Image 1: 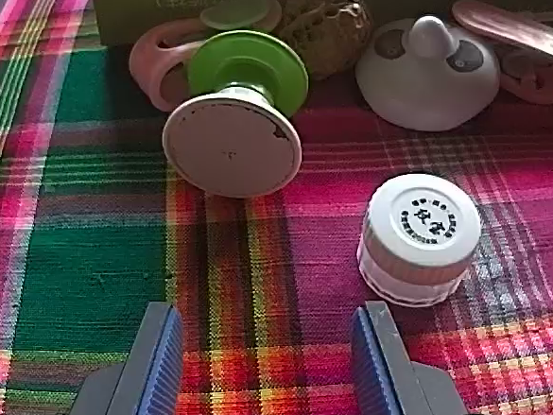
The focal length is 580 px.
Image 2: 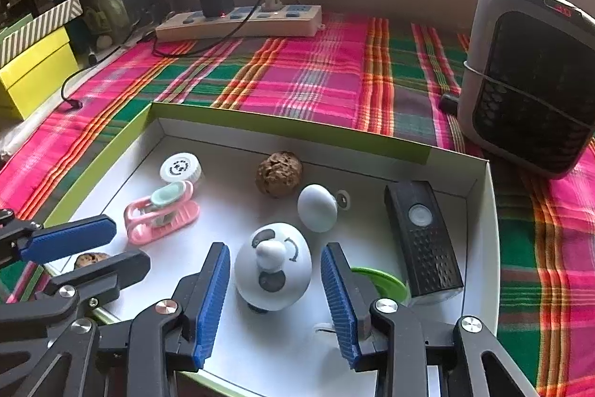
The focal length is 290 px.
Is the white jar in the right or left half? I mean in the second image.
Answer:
left
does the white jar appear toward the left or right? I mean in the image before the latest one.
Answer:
right
